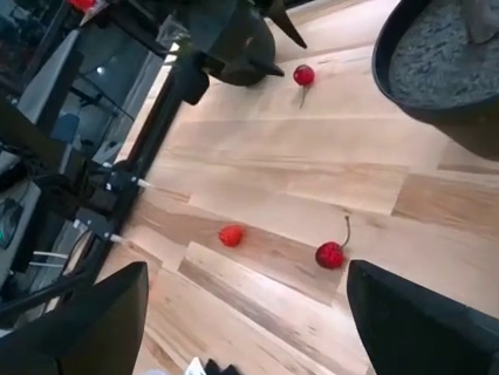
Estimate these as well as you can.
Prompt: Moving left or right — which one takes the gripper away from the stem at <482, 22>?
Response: left

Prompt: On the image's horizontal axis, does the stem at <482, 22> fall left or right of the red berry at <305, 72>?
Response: right

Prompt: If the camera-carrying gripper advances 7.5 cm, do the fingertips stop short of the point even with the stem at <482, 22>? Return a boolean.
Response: true

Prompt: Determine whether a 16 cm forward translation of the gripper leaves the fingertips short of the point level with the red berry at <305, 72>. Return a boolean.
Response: true

